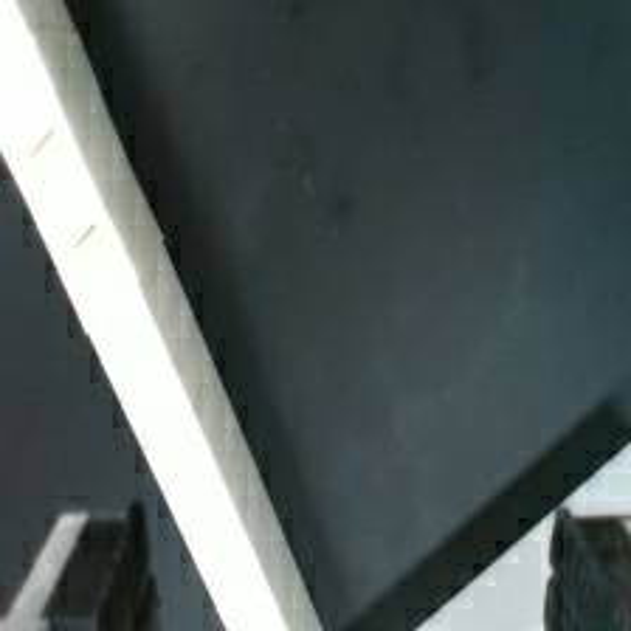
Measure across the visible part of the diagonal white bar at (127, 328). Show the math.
True size ≈ 3.5 cm
Opposite edges: (93, 343), (186, 304)
Apparent size = sqrt((186 - 93)^2 + (343 - 304)^2) = 101 px
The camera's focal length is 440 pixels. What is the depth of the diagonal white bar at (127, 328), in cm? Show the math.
Distance from the camera = focal length * true size / apparent size = 440 * 3.5 / 101 = 15.2 cm
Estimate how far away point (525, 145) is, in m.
0.177
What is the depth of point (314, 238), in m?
0.180
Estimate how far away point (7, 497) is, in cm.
19.6
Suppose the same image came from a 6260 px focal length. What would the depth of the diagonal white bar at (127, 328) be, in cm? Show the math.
Distance from the camera = focal length * true size / apparent size = 6260 * 3.5 / 101 = 216.9 cm
